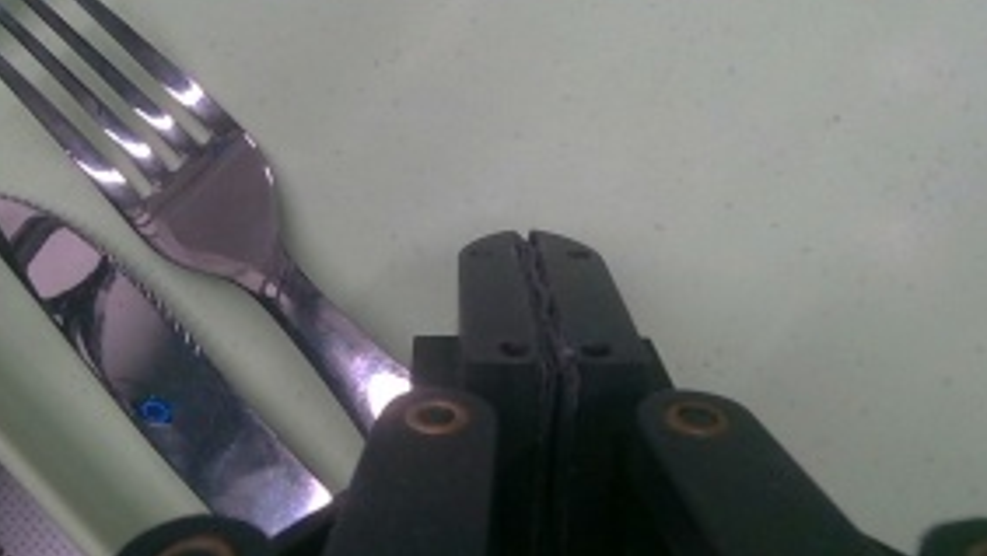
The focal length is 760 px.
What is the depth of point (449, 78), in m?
0.125
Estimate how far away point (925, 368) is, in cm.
10.4
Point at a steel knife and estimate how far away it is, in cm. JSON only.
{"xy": [124, 344], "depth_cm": 12.0}
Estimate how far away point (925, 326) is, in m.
0.106
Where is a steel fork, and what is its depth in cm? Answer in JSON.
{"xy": [190, 180], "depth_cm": 12.6}
